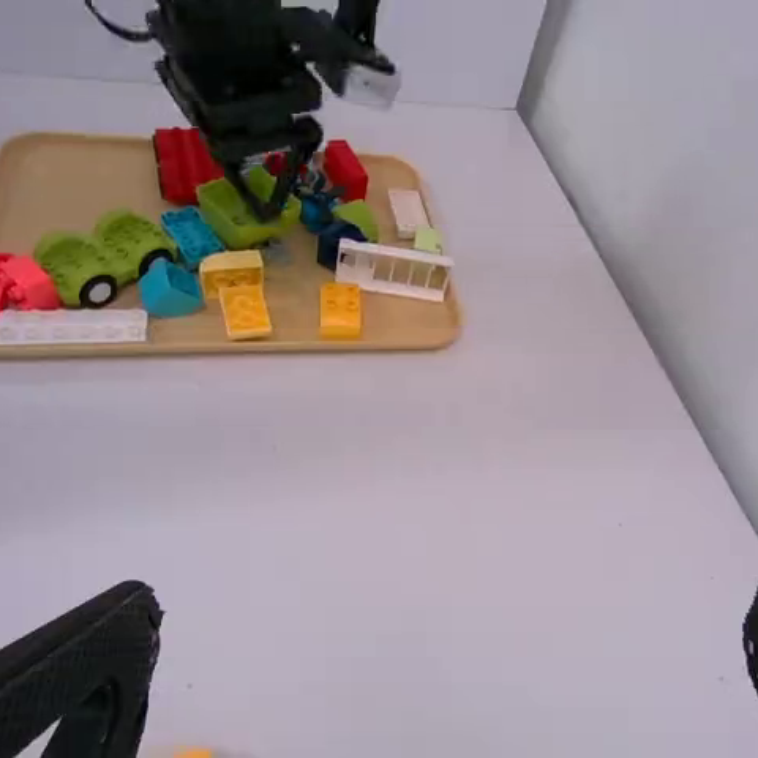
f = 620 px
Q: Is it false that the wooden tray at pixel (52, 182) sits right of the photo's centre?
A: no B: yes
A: B: yes
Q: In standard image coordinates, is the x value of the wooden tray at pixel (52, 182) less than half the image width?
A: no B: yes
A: B: yes
